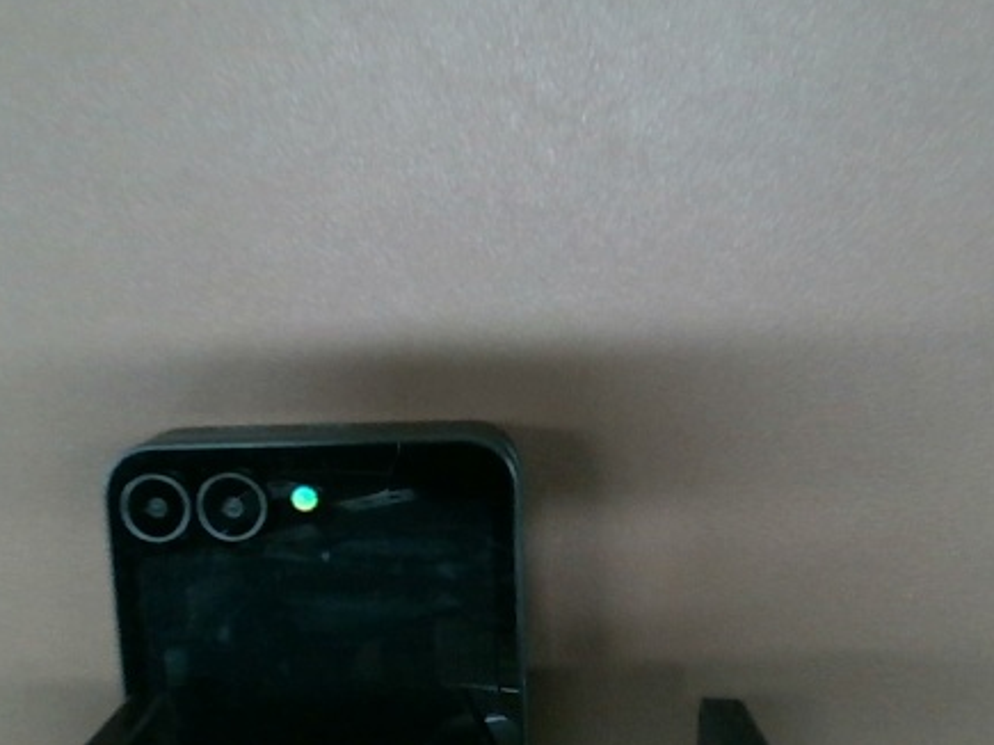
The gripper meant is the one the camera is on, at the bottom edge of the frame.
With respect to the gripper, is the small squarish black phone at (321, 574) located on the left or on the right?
Left.
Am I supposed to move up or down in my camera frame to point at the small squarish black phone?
Up.
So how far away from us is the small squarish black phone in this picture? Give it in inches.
~5.5 in.
